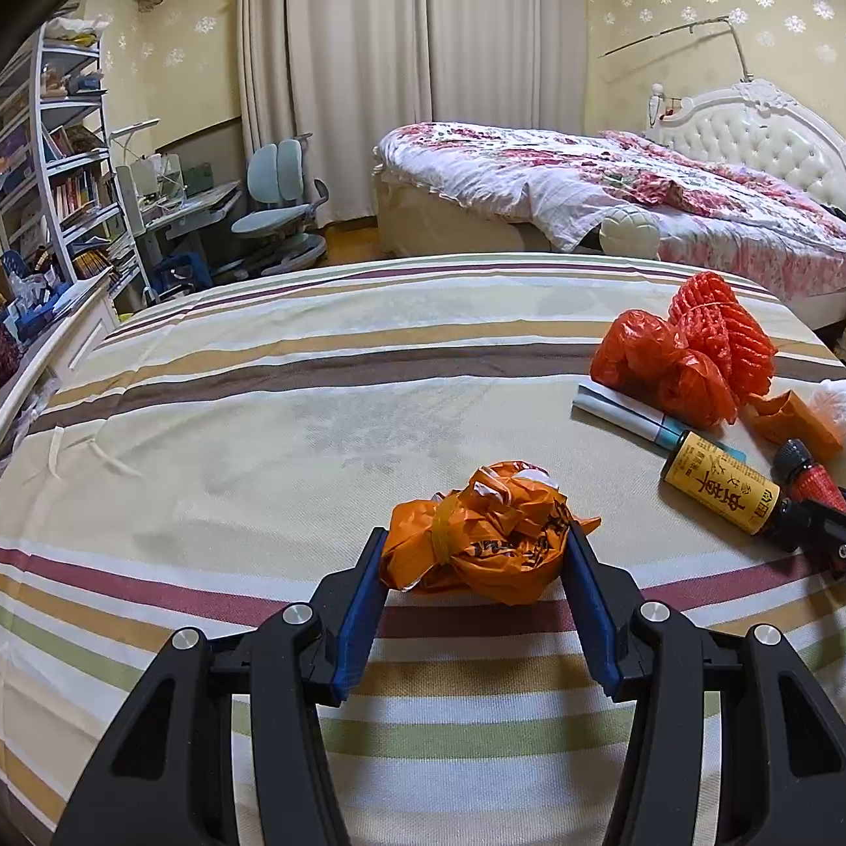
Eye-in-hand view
The actual length of the orange wrapper at x=496, y=539 is close to 0.048 m.
Of the striped cloth at x=221, y=459 and the orange wrapper at x=496, y=539, nearest the camera position is the orange wrapper.
The segment joining the orange wrapper at x=496, y=539 and the striped cloth at x=221, y=459 has a length of 0.151 m.
Measured across, the orange wrapper at x=496, y=539 comes to 0.033 m.
